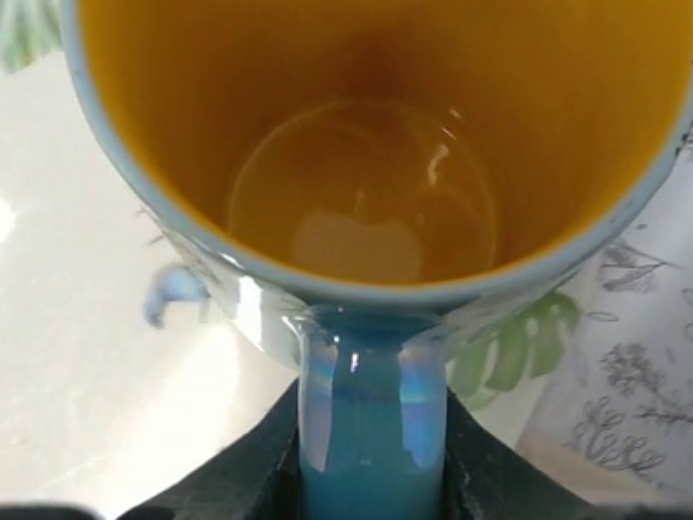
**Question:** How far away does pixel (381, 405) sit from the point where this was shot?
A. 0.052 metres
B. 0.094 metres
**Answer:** B.

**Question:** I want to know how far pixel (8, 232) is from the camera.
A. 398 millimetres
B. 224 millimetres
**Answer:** B.

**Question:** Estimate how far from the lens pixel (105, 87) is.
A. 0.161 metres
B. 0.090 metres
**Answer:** B.

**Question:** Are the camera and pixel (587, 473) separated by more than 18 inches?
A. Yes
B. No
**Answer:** B.

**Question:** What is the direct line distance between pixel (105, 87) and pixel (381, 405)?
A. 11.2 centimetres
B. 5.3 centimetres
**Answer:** B.

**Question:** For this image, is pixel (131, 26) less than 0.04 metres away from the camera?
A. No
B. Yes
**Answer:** A.

